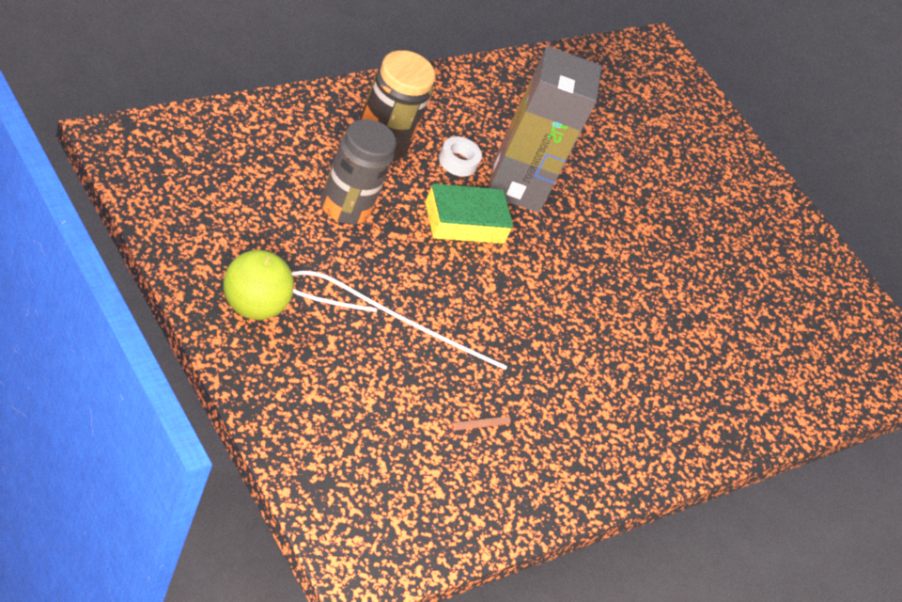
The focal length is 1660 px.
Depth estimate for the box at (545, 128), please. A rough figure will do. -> 7 ft
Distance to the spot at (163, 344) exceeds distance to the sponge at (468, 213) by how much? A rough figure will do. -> 2 ft
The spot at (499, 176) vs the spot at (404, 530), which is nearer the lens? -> the spot at (404, 530)
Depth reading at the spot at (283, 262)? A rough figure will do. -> 6 ft
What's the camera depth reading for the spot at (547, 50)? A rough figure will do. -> 7 ft
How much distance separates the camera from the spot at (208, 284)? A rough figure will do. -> 6 ft
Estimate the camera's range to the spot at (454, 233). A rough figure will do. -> 7 ft
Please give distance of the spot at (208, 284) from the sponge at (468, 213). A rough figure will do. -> 1 ft
